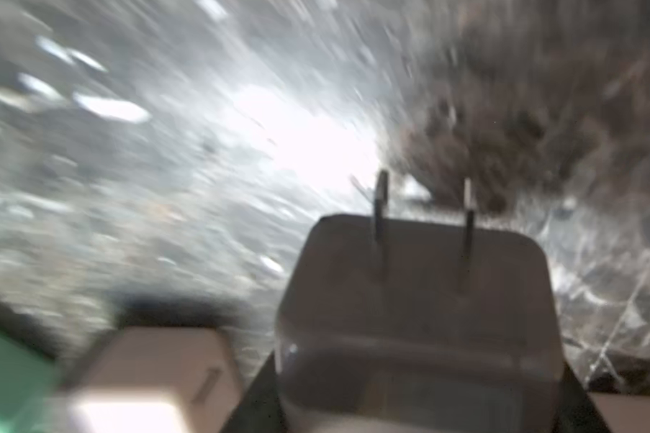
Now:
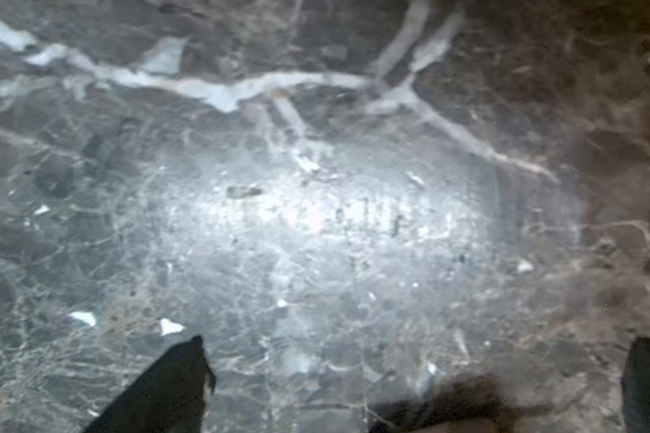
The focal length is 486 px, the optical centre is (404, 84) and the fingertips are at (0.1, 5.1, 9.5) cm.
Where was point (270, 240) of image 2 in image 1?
[599, 121]
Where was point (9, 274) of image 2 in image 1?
[243, 64]
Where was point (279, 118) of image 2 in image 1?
out of view
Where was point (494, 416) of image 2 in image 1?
out of view
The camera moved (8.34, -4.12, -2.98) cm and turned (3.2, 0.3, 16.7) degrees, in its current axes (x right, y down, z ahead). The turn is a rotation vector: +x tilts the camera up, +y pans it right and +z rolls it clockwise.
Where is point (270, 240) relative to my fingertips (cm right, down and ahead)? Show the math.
In image 1: (599, 121)
Lens distortion: small
Corrected for the turn = (599, 121) rotated by (-3.2, -0.3, -16.7) degrees = (603, 91)
Shift in x = 603 − 270 = 333 px
Pixels from centre = 603 − 404 = 199 px
Depth = (focal length × move right − pixels from centre × move ahead) / shift = (486 × 8.34 − 199 × (-2.98)) / 333 = (4053.24 − (-593.02)) / 333 = 4646.26 / 333 = 14.0 cm
Right of the camera ≈ -3.9 cm
Down from the camera ≈ 4.2 cm
Offset = (right, down, depth) − fingertips = (-3.9, 4.2, 14.0) − (0.1, 5.1, 9.5) = (-4.0, -0.9, 4.5) cm
Between the fingers? no
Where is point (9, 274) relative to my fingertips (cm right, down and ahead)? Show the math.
In image 1: (243, 64)
Lens distortion: small
Corrected for the turn = (243, 64) rotated by (-3.2, -0.3, -16.7) degrees = (245, 138)
Shift in x = 245 − 9 = 236 px
Pixels from centre = 245 − 404 = -159 px
Depth = (focal length × move right − pixels from centre × move ahead) / shift = (486 × 8.34 − (-159) × (-2.98)) / 236 = (4053.24 − 473.82) / 236 = 3579.42 / 236 = 15.2 cm
Right of the camera ≈ -12.4 cm
Down from the camera ≈ 5.6 cm
Offset = (right, down, depth) − fingertips = (-12.4, 5.6, 15.2) − (0.1, 5.1, 9.5) = (-12.5, 0.5, 5.7) cm
Between the fingers? no
